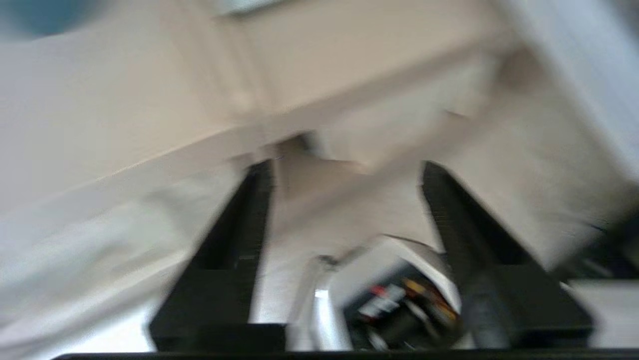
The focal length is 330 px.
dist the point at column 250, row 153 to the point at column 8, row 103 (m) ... 0.27
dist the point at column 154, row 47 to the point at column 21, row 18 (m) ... 0.13
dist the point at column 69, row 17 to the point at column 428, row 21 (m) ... 0.45
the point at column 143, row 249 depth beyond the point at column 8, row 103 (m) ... 0.37
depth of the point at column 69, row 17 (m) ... 0.38
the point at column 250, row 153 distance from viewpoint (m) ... 0.45
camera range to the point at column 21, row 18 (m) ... 0.35
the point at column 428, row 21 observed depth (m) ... 0.44
